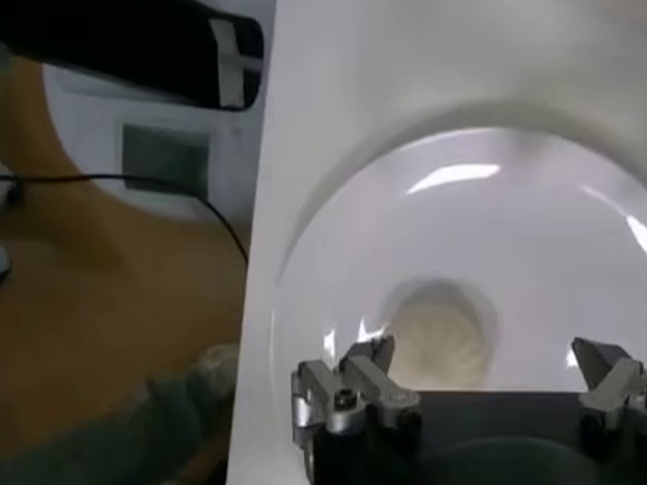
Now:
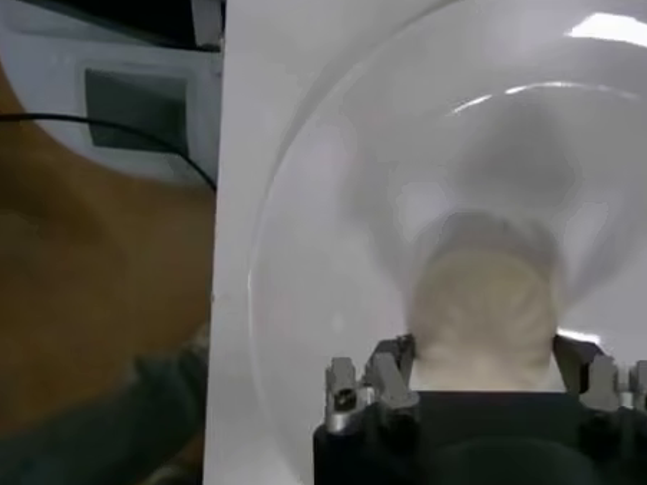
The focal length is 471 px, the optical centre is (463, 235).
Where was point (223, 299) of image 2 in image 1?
[250, 331]
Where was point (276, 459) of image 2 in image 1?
[283, 452]
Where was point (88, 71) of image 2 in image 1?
[125, 125]
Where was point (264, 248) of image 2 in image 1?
[283, 296]
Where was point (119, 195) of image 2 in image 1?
[139, 229]
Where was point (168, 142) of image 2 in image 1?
[189, 187]
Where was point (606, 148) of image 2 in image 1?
[526, 230]
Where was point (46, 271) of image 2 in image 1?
[67, 297]
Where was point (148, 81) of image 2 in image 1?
[176, 134]
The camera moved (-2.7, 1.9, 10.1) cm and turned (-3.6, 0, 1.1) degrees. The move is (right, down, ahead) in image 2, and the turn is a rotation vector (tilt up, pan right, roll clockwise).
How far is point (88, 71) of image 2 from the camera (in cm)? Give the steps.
Match in image 1: (125, 125)
Lens distortion: small
With the camera's turn undone = (125, 125) rotated by (3.6, 0, -1.1) degrees = (117, 100)
Disparity in x = 117 - 88 = 29 px
Pixels from centre = 117 - 463 = -346 px
Depth = (focal length * move right - pixels from centre * move ahead) / disparity = (471 * (-2.7) - (-346) * 10.1) / 29 = (-1271.7 - (-3494.6)) / 29 = 2222.9 / 29 = 76.7 cm
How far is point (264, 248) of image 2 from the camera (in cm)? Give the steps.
Match in image 1: (283, 296)
Lens distortion: small
With the camera's turn undone = (283, 296) rotated by (3.6, 0, -1.1) degrees = (285, 270)
Disparity in y = 270 - 248 = 22 px
Pixels from centre = 270 - 235 = 35 px
Depth = (focal length * move down - pixels from centre * move ahead) / disparity = (471 * 1.9 - 35 * 10.1) / 22 = (894.9 - 353.5) / 22 = 541.4 / 22 = 24.6 cm
